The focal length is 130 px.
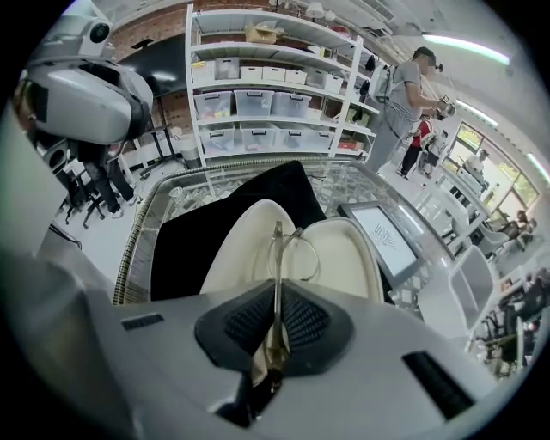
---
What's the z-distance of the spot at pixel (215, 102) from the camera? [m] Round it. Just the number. 1.0
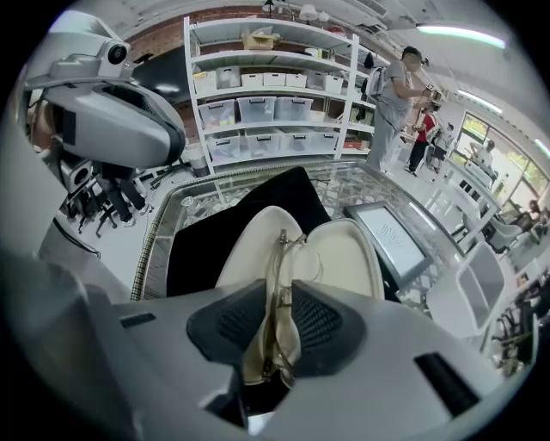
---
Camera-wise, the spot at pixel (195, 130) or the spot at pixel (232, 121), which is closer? spot at pixel (232, 121)
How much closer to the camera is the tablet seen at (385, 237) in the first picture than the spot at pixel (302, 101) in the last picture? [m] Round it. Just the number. 1.0
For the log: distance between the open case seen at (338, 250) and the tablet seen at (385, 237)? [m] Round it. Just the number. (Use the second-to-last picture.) 0.1
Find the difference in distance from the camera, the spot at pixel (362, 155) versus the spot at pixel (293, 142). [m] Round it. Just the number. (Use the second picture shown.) 0.6
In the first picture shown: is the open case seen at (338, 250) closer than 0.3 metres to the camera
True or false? True
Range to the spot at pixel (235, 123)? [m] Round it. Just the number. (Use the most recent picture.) 1.3
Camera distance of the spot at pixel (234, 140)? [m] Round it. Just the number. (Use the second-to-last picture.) 1.4
